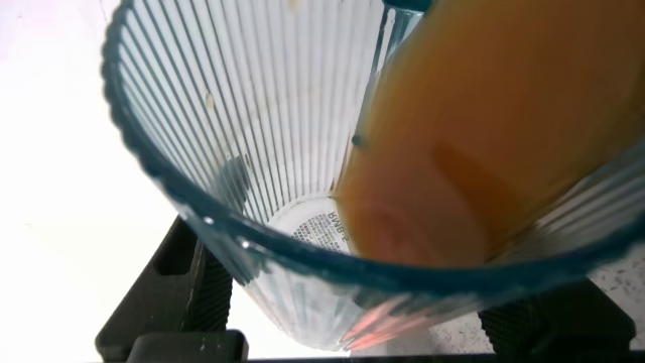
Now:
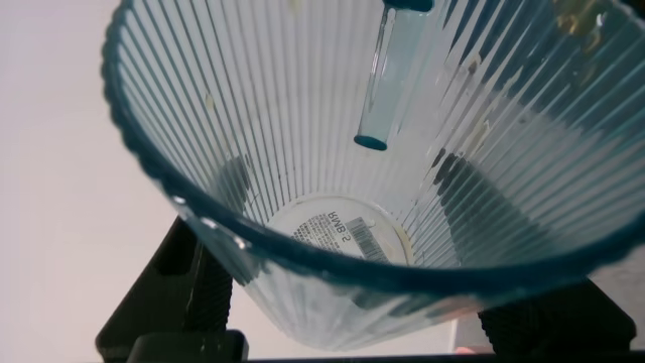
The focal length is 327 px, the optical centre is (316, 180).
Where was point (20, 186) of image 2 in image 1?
out of view
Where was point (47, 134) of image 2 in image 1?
out of view
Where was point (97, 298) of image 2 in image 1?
out of view
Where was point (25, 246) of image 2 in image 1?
out of view
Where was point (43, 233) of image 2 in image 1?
out of view
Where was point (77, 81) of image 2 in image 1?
out of view
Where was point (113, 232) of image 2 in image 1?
out of view
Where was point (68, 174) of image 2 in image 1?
out of view
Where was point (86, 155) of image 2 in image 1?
out of view
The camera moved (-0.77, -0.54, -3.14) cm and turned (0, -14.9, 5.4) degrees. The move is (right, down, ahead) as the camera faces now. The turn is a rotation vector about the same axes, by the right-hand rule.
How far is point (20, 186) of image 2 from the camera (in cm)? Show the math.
Same point in image 1: out of view, so can't triangulate
Depth by eye ~ 33.9 cm
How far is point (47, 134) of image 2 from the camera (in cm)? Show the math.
Same point in image 1: out of view, so can't triangulate
Depth by eye ~ 34.6 cm
